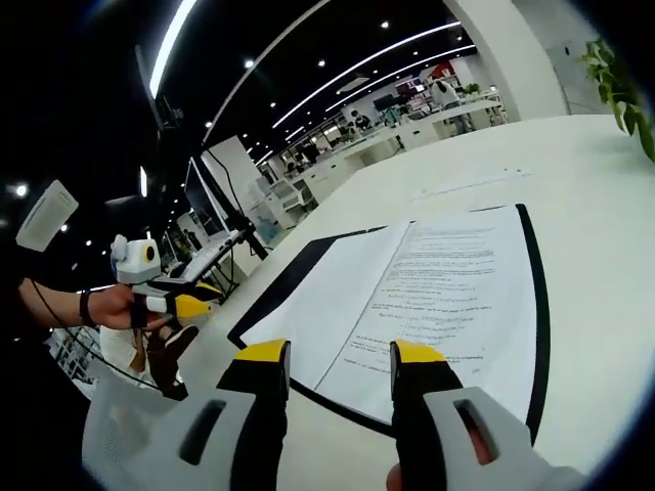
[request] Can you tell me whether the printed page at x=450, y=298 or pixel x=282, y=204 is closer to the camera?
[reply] the printed page at x=450, y=298
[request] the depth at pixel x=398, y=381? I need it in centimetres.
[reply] approx. 7.5 centimetres
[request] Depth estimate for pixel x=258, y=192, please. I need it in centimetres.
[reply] approx. 389.8 centimetres
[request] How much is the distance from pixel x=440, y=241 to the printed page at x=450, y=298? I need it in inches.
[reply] approx. 4.0 inches
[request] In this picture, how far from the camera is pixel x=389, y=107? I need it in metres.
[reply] approx. 4.550 metres
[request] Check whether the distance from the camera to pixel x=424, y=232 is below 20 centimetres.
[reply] no
